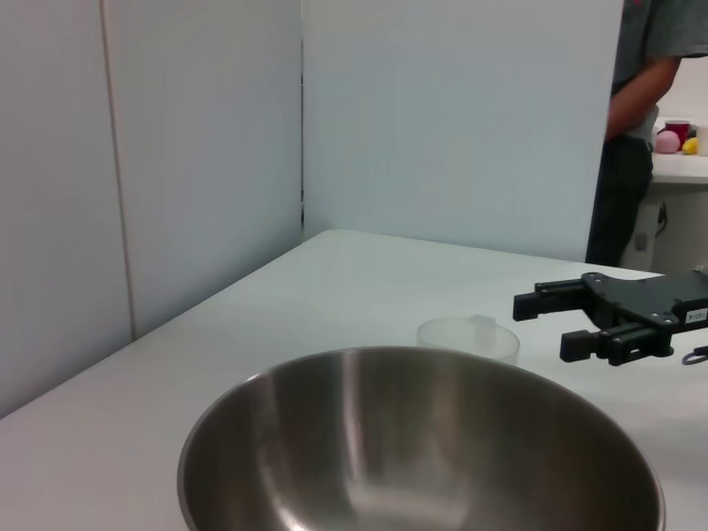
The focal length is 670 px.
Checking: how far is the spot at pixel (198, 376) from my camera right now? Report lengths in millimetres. 563
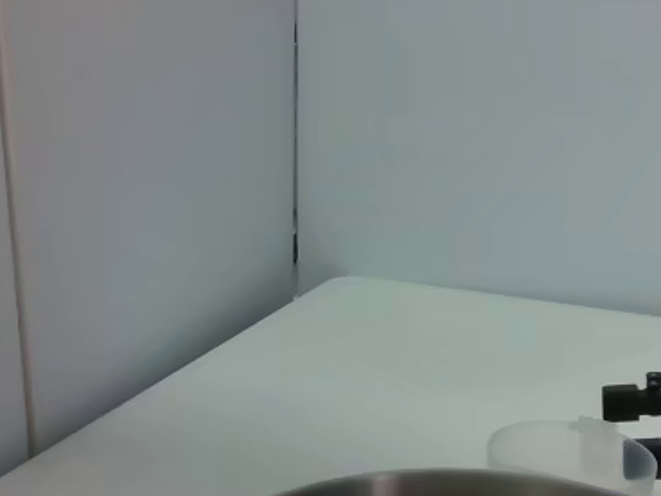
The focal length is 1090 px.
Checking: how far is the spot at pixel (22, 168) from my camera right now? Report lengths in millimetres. 610
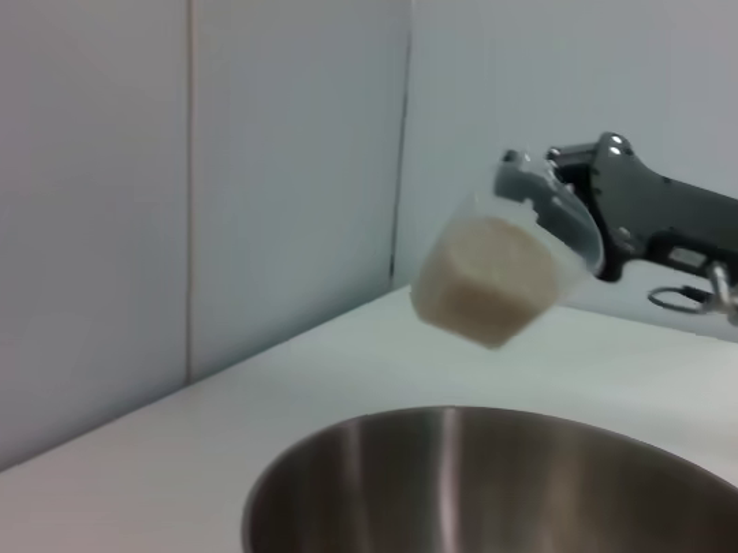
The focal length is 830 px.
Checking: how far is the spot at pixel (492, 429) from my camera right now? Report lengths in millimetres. 428
